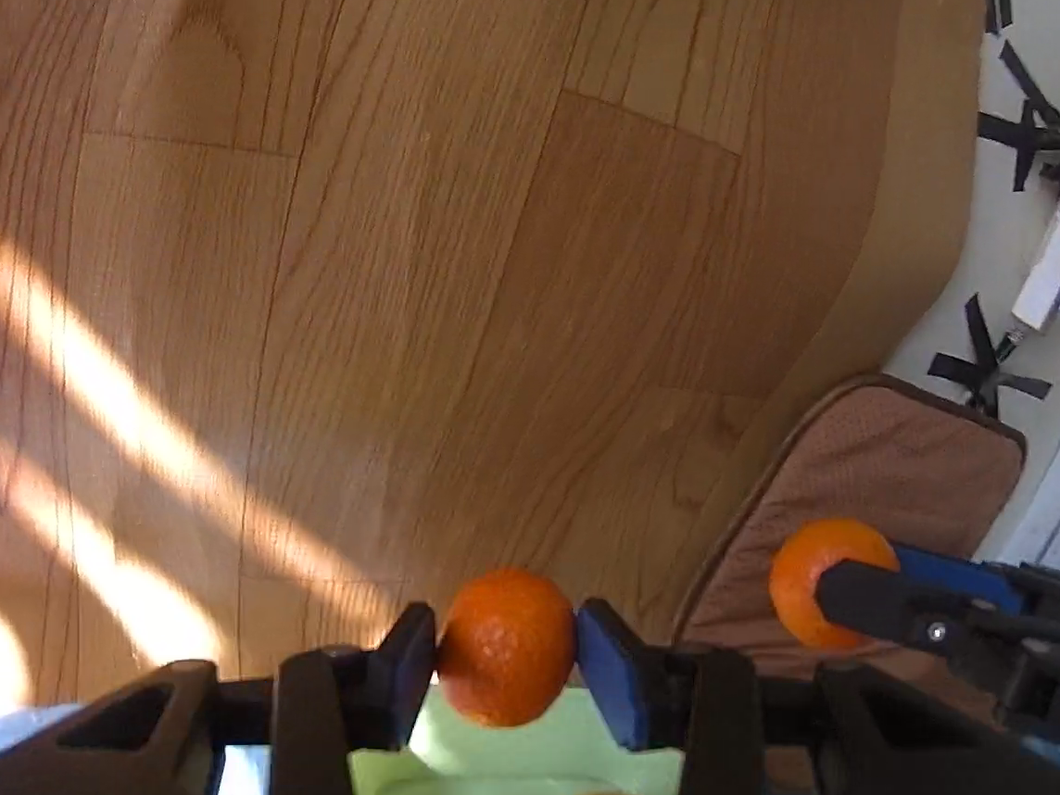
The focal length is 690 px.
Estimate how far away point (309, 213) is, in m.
0.247
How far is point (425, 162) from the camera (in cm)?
24.6
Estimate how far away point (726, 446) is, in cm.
39.4
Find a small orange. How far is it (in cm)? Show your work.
Pixel: (508, 630)
Edges: (505, 569), (505, 725)
Size in pixels = 725 − 569 = 156 px
Physical size ≈ 3.6 cm
Distance = focal length × physical size ÷ size in pixels = 690 × 3.6 ÷ 156 = 15.9 cm
